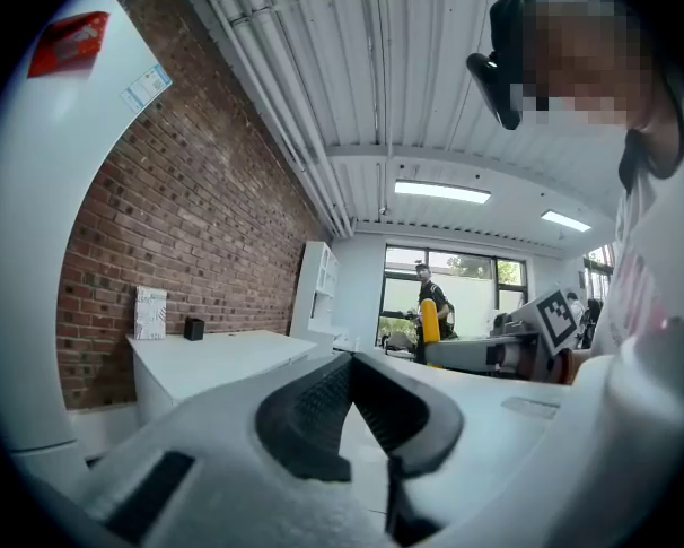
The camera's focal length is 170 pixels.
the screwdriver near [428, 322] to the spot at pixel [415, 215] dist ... 3.25 metres
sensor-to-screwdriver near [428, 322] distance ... 0.19 metres
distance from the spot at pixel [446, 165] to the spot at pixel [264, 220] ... 1.99 metres
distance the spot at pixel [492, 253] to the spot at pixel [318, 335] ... 3.94 metres
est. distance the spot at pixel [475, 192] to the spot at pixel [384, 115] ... 1.29 metres
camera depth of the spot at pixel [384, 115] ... 1.33 metres
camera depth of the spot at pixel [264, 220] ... 1.54 metres
